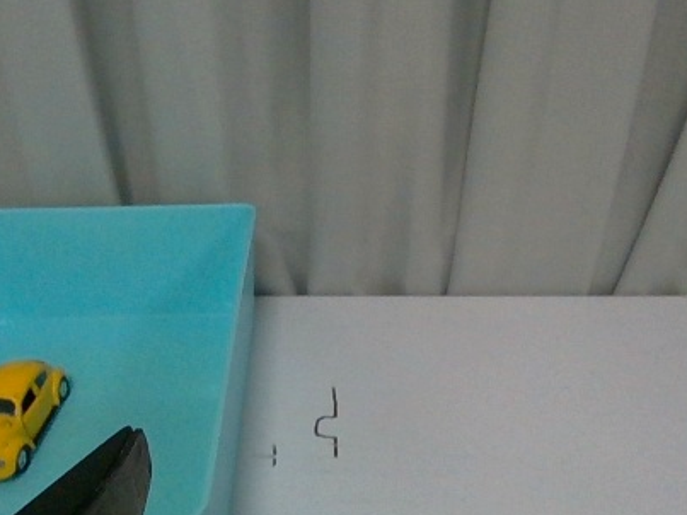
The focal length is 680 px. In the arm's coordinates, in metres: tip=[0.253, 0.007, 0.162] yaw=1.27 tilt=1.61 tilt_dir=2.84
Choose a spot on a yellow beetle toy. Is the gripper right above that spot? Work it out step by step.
Yellow beetle toy: at (7, 418)
Going straight down, the gripper lands: below the image
Error right in the image ≈ -0.213 m
Error up in the image ≈ 0.252 m
Image right, in the arm's axes = (cos(yaw), sin(yaw)) = (cos(1.27), sin(1.27)) = (0.296, 0.955)
Image up, in the arm's axes = (-sin(yaw), cos(yaw)) = (-0.955, 0.296)
Move = error right * image right + error up * image up = -0.213 * (0.296, 0.955) + 0.252 * (-0.955, 0.296) = (-0.304, -0.129) m
New position = tip + move = (0.253, 0.007) + (-0.304, -0.129) = (-0.051, -0.122) m
Length of the move = sqrt((-0.304)^2 + (-0.129)^2) = 0.330 m
Lined up (within 0.02 m)? 0.330 >= 0.02, so no
